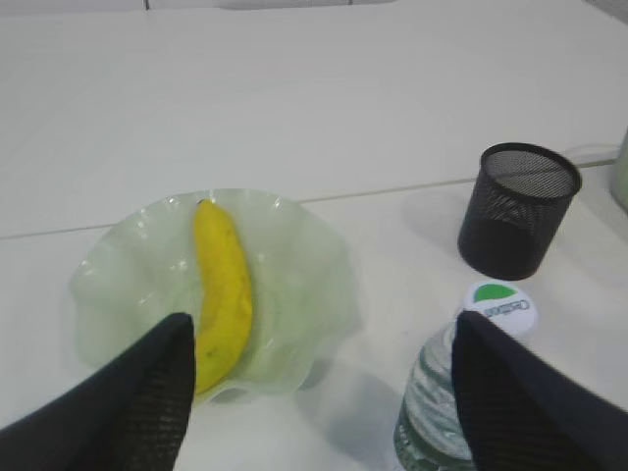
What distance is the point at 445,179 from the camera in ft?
1.878

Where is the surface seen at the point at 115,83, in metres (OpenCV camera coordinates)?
(-0.291, -0.199, 0.711)

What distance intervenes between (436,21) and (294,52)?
1.034 ft

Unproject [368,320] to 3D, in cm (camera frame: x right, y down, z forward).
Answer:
(4.7, 8.8, 42.1)

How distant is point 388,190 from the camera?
0.554 meters

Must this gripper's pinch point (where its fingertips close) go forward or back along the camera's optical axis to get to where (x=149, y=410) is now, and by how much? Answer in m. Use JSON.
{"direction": "back", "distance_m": 0.028}

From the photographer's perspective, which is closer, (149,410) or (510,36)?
(149,410)

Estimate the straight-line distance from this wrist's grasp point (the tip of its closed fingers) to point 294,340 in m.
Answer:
0.273

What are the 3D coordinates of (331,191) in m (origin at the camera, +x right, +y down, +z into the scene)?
(0.019, -0.032, 0.548)

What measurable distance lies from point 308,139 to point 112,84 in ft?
1.025

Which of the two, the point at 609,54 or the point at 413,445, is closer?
the point at 413,445

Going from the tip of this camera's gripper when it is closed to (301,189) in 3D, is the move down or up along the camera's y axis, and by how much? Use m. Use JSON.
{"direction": "up", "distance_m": 0.066}

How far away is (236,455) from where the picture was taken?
0.334 metres

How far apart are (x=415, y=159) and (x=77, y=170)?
0.400 metres

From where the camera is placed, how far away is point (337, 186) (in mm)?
554

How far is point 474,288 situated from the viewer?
8.57 inches

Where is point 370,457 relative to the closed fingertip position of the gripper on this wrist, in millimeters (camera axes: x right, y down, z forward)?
(37, 133, 216)

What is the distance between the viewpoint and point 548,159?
44.8 centimetres

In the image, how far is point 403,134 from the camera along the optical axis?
64.0cm

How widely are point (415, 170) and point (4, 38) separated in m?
0.724

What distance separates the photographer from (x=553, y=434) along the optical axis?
72 millimetres

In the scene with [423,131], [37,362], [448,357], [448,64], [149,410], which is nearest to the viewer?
[149,410]

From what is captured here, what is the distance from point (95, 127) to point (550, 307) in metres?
0.563

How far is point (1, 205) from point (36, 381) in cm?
22.8

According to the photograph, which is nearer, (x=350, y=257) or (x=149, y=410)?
(x=149, y=410)

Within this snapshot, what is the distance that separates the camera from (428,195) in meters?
0.548

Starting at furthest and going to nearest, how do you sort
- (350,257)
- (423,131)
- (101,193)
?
1. (423,131)
2. (101,193)
3. (350,257)
